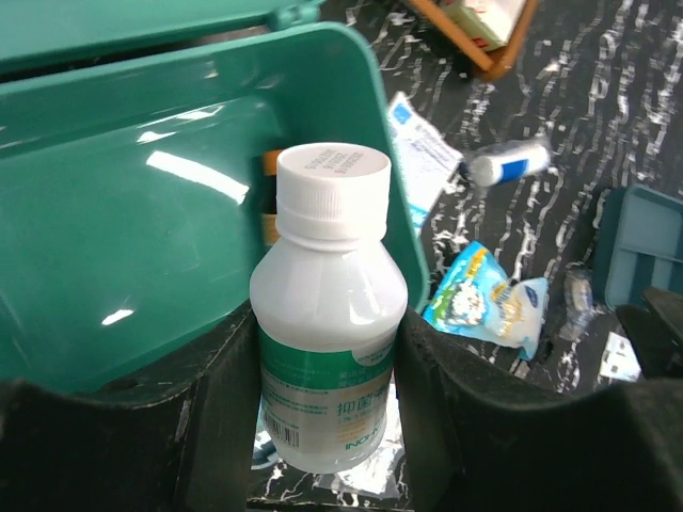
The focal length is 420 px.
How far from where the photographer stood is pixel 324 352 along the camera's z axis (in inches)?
4.30

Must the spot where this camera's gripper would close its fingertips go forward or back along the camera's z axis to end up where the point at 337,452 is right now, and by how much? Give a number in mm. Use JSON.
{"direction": "back", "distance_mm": 21}

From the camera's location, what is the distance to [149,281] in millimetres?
280

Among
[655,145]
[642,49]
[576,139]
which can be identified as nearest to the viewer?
[576,139]

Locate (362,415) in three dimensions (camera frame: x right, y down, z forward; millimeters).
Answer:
(9, 47, 124)

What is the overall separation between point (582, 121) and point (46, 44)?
51.4 centimetres

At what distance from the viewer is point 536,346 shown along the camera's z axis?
1.465 feet

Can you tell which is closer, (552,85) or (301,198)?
(301,198)

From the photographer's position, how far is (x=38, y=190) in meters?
0.245

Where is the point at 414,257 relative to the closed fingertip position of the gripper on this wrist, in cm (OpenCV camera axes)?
(4.6, -2.0, 8.1)

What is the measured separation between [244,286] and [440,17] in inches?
10.27

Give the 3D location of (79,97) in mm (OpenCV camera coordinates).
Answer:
(-106, -67, 172)

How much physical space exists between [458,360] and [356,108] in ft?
0.523

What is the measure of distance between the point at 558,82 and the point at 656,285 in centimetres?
35.5

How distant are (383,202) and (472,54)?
1.016 ft

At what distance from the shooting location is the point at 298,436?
0.414ft

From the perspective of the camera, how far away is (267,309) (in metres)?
0.112

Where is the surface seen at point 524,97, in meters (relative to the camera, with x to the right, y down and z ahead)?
(0.196, -0.165, 0.425)

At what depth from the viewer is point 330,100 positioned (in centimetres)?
22.8

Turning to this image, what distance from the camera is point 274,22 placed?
0.176 m

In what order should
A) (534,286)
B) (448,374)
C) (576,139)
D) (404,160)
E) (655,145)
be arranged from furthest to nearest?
(655,145)
(576,139)
(534,286)
(404,160)
(448,374)

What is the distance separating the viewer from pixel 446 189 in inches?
15.44

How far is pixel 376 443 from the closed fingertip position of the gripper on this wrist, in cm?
4.7

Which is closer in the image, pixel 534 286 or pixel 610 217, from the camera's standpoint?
pixel 534 286

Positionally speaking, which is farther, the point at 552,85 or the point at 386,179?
the point at 552,85

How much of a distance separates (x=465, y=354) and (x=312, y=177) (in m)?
0.054

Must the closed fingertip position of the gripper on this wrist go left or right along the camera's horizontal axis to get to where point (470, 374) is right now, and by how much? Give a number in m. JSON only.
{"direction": "right", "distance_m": 0.029}
